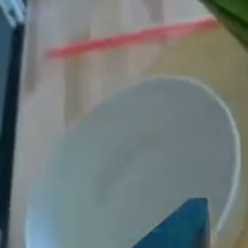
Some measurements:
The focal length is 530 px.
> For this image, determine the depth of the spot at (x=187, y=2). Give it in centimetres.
Roughly 52.1 centimetres.
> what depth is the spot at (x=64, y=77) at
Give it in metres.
Approximately 0.579 metres.
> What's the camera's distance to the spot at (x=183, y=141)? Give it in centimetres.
Estimated at 41.7 centimetres.
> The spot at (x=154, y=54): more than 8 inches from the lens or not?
Yes.
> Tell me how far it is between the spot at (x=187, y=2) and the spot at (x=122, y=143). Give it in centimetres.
Looks like 17.7 centimetres.
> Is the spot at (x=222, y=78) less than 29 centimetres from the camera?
No.
